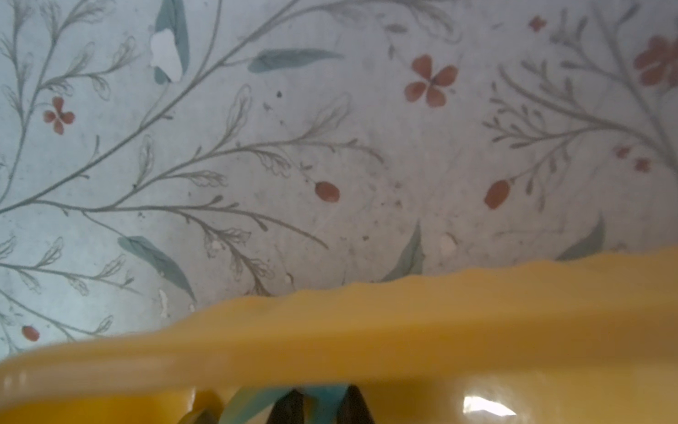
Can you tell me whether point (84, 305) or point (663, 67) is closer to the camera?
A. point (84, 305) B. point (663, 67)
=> B
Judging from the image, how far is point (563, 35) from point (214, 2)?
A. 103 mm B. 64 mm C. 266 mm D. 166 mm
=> A
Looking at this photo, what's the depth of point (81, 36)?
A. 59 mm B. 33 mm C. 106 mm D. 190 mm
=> C
